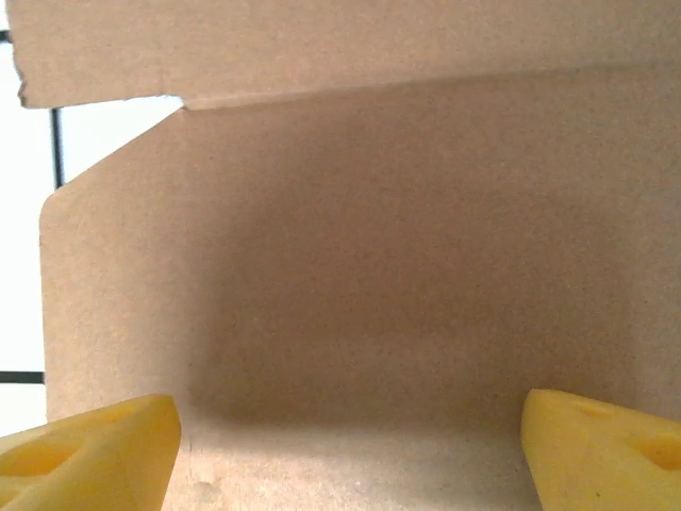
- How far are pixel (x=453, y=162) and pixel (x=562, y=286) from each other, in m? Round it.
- roughly 0.04 m
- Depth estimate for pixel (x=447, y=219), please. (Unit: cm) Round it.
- Pixel (x=447, y=219) sits about 9 cm away.
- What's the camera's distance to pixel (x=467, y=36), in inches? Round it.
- 4 in or so.
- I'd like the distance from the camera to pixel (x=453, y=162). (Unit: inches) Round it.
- 4 in or so.
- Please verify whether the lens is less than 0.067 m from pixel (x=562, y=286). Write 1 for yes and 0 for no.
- 0
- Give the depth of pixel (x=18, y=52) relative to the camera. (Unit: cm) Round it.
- 12 cm.
